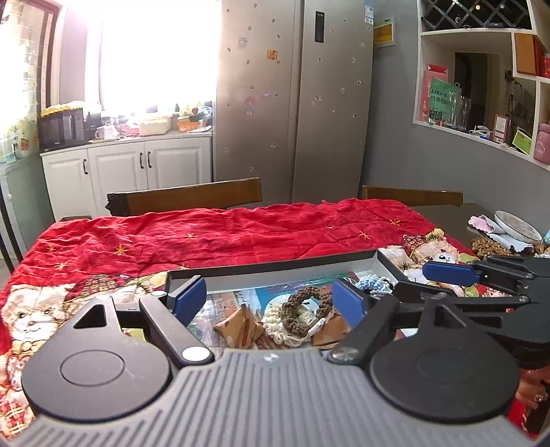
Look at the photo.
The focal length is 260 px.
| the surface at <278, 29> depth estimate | 1.079 meters |
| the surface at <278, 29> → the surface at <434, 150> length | 1.009 meters |
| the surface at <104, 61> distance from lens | 1.507 meters |
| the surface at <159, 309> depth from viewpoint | 0.083 meters |
